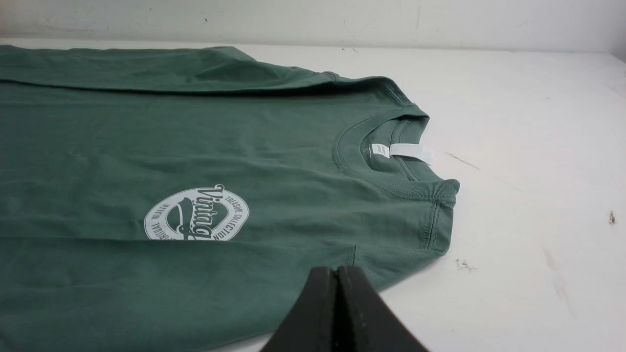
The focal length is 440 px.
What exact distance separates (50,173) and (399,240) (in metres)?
0.31

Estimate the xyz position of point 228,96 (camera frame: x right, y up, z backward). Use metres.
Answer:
(-0.114, 0.106, -0.536)

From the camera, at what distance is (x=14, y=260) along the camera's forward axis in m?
0.31

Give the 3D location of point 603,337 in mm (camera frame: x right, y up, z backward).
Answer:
(173, -94, -273)

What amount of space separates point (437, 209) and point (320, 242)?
103mm

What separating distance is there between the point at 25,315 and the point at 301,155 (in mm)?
249

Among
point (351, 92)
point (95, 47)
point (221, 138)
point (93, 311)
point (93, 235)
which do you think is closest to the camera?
point (93, 311)

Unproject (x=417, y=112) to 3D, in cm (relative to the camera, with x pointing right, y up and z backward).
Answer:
(10.9, 8.2, -50.8)

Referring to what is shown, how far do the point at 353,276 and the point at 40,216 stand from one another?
0.32 m

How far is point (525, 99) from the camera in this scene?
556mm

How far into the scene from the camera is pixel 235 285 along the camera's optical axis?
0.30 meters

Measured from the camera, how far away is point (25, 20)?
73.1 centimetres

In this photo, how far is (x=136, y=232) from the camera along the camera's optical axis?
33.2cm

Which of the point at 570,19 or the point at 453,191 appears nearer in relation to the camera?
the point at 453,191

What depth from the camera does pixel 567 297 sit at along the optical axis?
0.979ft

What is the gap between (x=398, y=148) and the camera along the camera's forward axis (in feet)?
1.46

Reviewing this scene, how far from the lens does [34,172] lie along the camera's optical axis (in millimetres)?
398

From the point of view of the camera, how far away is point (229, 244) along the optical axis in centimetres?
32.5

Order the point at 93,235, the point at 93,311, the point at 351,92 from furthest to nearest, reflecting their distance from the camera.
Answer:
the point at 351,92, the point at 93,235, the point at 93,311

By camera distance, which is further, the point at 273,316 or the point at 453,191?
the point at 453,191

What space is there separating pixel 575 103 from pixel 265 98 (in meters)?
0.38

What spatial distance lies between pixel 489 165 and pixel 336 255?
20.0cm

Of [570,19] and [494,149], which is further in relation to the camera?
[570,19]
